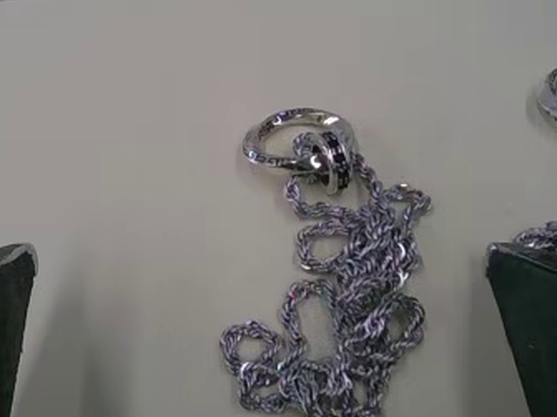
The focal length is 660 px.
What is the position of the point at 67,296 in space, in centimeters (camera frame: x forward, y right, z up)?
(11.3, -3.7, -1.6)

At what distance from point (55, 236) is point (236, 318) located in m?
0.039

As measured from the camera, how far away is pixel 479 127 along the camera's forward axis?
0.129 metres

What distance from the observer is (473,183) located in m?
0.123

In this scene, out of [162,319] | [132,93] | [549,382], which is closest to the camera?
[549,382]

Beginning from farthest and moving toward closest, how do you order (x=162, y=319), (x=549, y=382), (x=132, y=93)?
(x=132, y=93) > (x=162, y=319) > (x=549, y=382)

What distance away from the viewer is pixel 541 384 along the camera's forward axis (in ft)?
0.298

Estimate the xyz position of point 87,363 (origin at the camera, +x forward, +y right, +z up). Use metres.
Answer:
(0.106, -0.031, -0.025)

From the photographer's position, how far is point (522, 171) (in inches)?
4.85

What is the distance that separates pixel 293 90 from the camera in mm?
139

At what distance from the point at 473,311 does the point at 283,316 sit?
0.030m

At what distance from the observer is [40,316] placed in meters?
0.111

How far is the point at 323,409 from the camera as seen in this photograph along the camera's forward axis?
0.098 m

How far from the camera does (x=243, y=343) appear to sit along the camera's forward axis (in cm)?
10.7

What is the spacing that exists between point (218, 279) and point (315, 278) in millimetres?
17

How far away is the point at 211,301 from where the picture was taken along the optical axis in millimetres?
112

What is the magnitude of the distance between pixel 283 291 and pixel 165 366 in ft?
0.076

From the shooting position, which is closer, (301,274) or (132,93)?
(301,274)

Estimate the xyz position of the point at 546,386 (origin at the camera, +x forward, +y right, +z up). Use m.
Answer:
(0.089, 0.034, -0.023)

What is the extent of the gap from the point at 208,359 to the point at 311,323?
1.8 cm

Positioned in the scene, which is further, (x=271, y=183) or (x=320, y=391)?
(x=271, y=183)

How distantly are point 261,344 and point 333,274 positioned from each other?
0.017 m
